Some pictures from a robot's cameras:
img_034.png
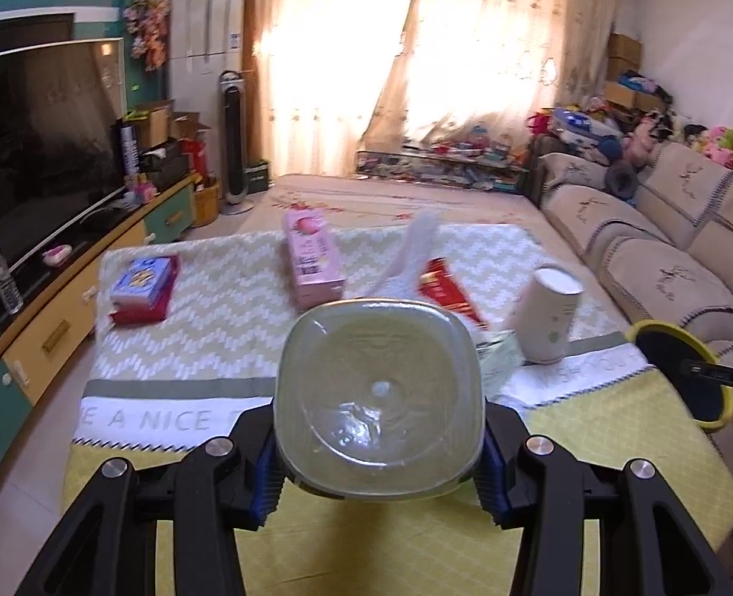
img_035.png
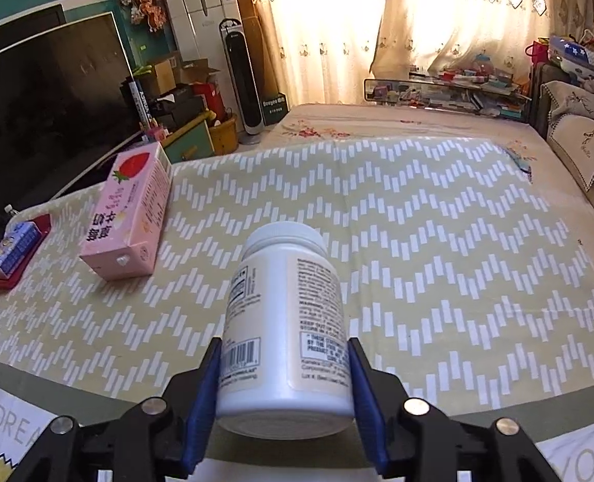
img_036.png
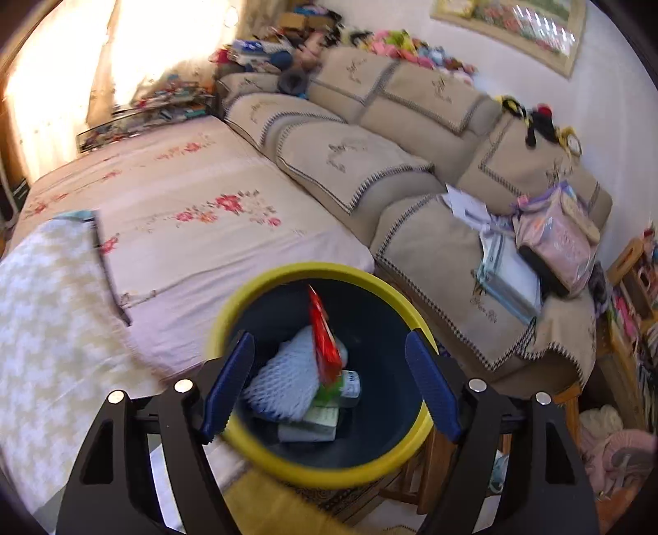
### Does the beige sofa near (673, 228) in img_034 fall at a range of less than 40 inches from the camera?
No.

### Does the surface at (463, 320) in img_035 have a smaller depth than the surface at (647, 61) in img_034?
Yes.

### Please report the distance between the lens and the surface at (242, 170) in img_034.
Approximately 91 inches.

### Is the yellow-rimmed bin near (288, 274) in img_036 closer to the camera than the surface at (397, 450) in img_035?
No.

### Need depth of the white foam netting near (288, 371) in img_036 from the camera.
Approximately 11 inches.

